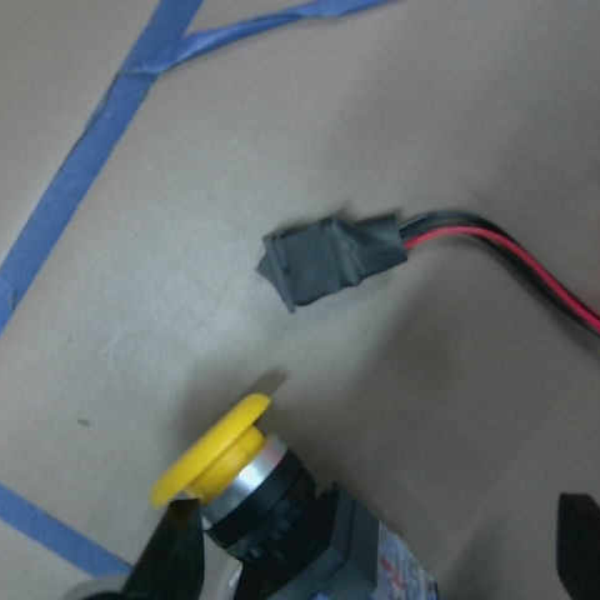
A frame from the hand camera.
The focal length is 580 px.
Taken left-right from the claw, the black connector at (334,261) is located 1 cm left.
